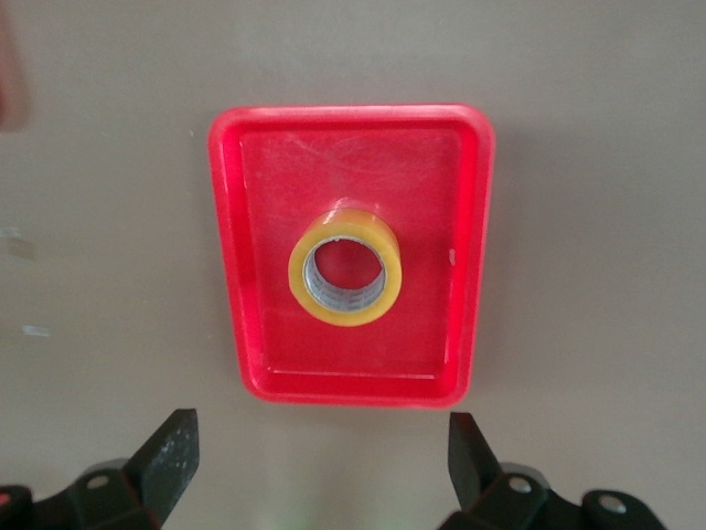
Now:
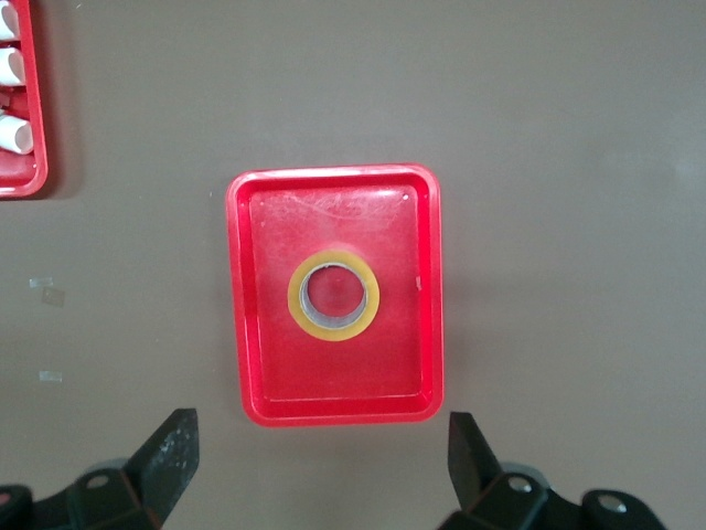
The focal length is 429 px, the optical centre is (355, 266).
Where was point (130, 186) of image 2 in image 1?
[90, 118]
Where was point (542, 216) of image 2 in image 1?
[628, 181]
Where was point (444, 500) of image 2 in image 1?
hidden
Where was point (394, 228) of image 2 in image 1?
[427, 186]
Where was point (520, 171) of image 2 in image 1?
[610, 116]
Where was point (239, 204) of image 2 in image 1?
[227, 151]
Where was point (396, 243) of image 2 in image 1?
[428, 206]
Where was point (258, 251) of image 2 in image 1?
[254, 208]
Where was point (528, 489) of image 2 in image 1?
on the gripper
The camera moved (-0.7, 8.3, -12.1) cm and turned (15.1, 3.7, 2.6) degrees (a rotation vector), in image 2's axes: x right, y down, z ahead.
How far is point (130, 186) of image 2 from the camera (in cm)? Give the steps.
Match in image 1: (90, 118)
Lens distortion: small
With the camera's turn undone = (90, 118) rotated by (-15.1, -3.7, -2.6) degrees = (61, 245)
Disparity in x = 61 - 130 = -69 px
Pixels from centre = 61 - 355 = -294 px
Depth = (focal length * move right - pixels from centre * move ahead) / disparity = (429 * (-0.7) - (-294) * (-12.1)) / (-69) = (-300.3 - 3557.4) / (-69) = -3857.7 / (-69) = 55.9 cm
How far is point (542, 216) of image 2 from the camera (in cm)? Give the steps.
Match in image 1: (628, 181)
Lens distortion: small
With the camera's turn undone = (628, 181) rotated by (-15.1, -3.7, -2.6) degrees = (584, 285)
Disparity in y = 285 - 216 = 69 px
Pixels from centre = 285 - 266 = 19 px
Depth = (focal length * move down - pixels from centre * move ahead) / disparity = (429 * 8.3 - 19 * (-12.1)) / 69 = (3560.7 - (-229.9)) / 69 = 3790.6 / 69 = 54.9 cm
